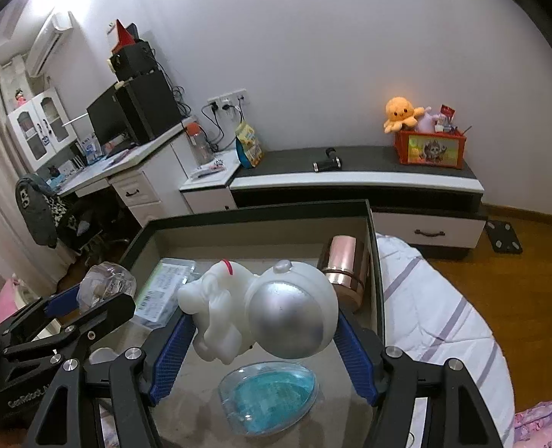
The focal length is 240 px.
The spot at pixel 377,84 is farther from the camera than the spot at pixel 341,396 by 76.6 cm.
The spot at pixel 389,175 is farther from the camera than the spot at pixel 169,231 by 58.1 cm.
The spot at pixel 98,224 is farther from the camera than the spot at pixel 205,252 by 114.3 cm.
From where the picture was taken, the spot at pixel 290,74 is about 99.1 cm away.
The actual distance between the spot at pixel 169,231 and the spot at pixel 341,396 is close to 27.5 cm.
